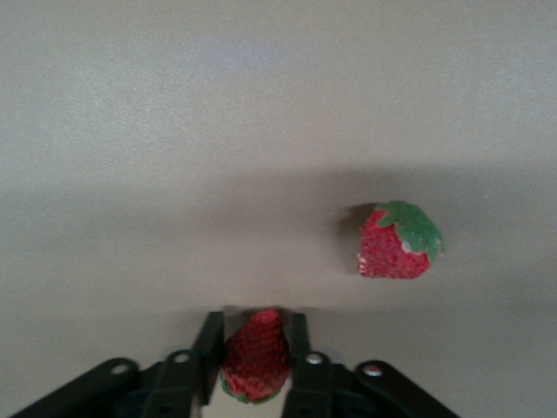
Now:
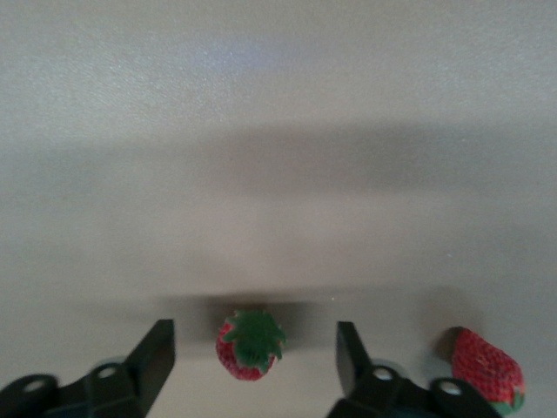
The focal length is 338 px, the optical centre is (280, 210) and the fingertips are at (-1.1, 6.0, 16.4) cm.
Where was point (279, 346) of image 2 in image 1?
[441, 236]
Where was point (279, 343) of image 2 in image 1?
[440, 234]
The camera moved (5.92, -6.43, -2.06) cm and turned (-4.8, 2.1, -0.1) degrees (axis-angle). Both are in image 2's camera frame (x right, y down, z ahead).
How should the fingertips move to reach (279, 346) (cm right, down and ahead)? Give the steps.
In image 1: (441, 236)
Lens distortion: small
Without the rotation = (441, 236) rotated by (4.8, -2.1, 0.1) degrees = (426, 208)
Disparity in x = 426 - 279 = 147 px
Pixels from centre = 426 - 280 = 146 px
Depth = (focal length · move right - pixels from centre · move ahead) / disparity = (338 · 5.92 - 146 · (-2.06)) / 147 = (2000.96 - (-300.76)) / 147 = 2301.72 / 147 = 15.7 cm
Right of the camera = (x - centre x) · depth / focal length = (279 - 280) · 15.7 / 338 = 0.0 cm
Down from the camera = (y - centre y) · depth / focal length = (346 - 210) · 15.7 / 338 = 6.3 cm
Offset = (right, down, depth) - fingertips = (0.0, 6.3, 15.7) - (-1.1, 6.0, 16.4) = (1.1, 0.3, -0.7) cm
Would closing now pinch that exact spot? yes
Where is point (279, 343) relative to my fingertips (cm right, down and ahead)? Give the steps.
In image 1: (440, 234)
Lens distortion: small
Without the rotation = (440, 234) rotated by (4.8, -2.1, 0.1) degrees = (425, 206)
Disparity in x = 425 - 279 = 146 px
Pixels from centre = 425 - 280 = 145 px
Depth = (focal length · move right - pixels from centre · move ahead) / disparity = (338 · 5.92 - 145 · (-2.06)) / 146 = (2000.96 - (-298.7)) / 146 = 2299.66 / 146 = 15.8 cm
Right of the camera = (x - centre x) · depth / focal length = (279 - 280) · 15.8 / 338 = 0.0 cm
Down from the camera = (y - centre y) · depth / focal length = (343 - 210) · 15.8 / 338 = 6.2 cm
Offset = (right, down, depth) - fingertips = (0.0, 6.2, 15.8) - (-1.1, 6.0, 16.4) = (1.1, 0.2, -0.6) cm
Would closing now pinch that exact spot? yes
